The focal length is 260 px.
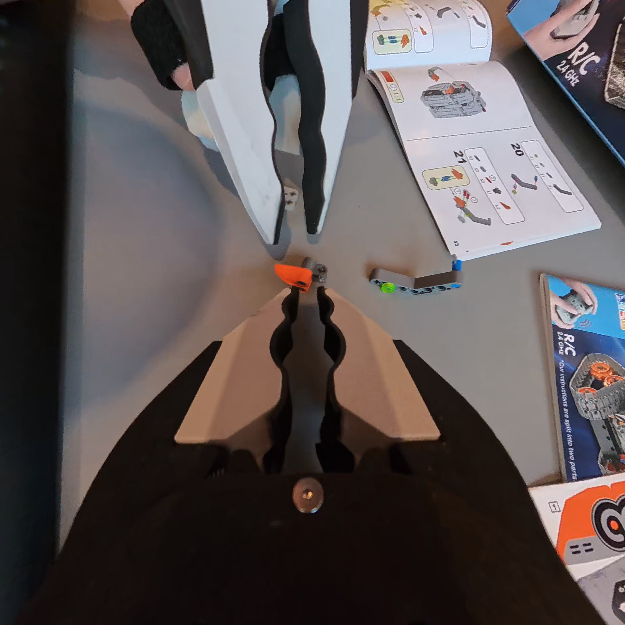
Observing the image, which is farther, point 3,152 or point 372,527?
point 3,152

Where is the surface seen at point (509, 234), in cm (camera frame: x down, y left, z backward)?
(-5.5, -13.9, -18.5)

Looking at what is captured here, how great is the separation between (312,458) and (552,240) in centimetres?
22.2

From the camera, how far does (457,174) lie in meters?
0.20

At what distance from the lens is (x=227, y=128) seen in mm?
100

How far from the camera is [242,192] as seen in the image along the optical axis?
11.8 centimetres

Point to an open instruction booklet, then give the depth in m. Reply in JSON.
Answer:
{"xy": [473, 142], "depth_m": 0.209}

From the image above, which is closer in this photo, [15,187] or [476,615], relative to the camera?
[476,615]

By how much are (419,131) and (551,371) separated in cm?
19.1

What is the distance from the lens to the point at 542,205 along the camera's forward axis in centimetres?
19.6

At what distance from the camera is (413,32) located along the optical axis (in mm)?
223

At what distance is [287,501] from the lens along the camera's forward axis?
49 mm

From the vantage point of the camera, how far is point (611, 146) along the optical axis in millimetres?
192

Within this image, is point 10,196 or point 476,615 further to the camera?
point 10,196

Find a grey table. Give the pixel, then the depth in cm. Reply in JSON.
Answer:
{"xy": [142, 202], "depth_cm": 16.9}

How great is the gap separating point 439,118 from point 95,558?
0.955 feet

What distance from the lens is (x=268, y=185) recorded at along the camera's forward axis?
115mm

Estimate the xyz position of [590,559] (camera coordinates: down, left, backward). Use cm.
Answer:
(12.0, -13.5, -12.7)

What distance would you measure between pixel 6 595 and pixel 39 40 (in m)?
0.31
